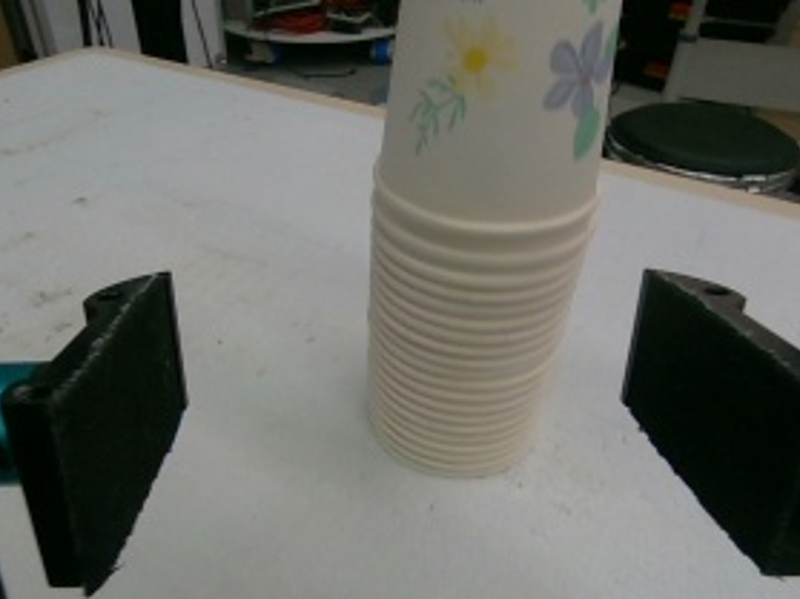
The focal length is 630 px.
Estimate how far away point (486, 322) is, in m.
0.194
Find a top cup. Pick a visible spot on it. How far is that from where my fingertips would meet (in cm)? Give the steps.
Where the fingertips would meet: at (404, 379), depth ≈ 11.2 cm
Top cup: at (497, 116), depth ≈ 15.9 cm
Ahead = object depth − fingertip depth = 15.9 − 11.2 = 4.7 cm
Right of the fingertips ≈ 2.7 cm
Down from the fingertips ≈ -6.4 cm
Straight-line distance = √(ahead² + right² + down²) = √(4.7² + 2.7² + (-6.4)²) = 8.4 cm
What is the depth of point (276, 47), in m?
2.821
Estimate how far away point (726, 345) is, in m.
0.088
